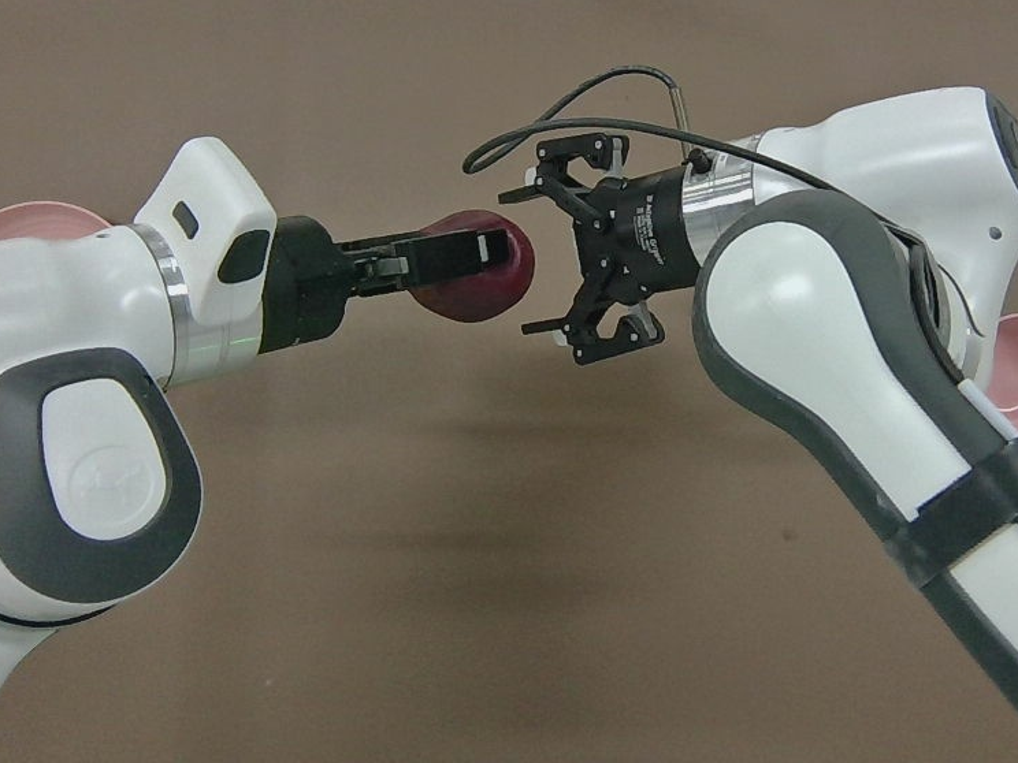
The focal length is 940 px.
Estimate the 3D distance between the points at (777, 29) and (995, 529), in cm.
66.2
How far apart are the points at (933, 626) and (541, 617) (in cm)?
35.2
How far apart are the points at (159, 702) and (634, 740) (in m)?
0.41
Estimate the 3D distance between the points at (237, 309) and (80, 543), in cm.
13.3
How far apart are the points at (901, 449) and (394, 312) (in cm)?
60.8
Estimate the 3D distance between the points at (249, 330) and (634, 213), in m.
0.23
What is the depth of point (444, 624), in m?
0.83
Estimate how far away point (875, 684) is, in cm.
82.9
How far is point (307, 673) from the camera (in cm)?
82.5
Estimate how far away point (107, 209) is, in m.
0.88
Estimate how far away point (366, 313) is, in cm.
87.3
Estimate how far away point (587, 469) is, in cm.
85.5
